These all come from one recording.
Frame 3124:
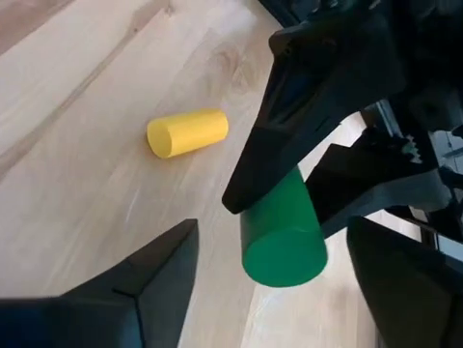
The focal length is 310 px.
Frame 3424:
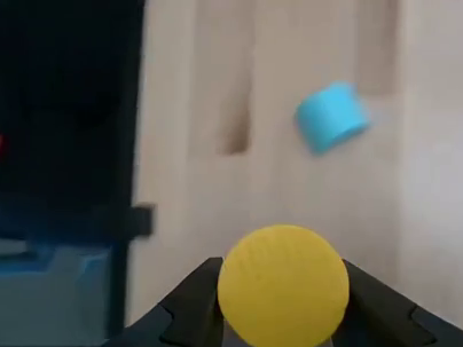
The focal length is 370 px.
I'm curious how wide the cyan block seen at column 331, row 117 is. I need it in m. 0.039m
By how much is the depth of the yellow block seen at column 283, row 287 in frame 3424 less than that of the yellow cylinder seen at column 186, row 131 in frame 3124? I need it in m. 0.151m
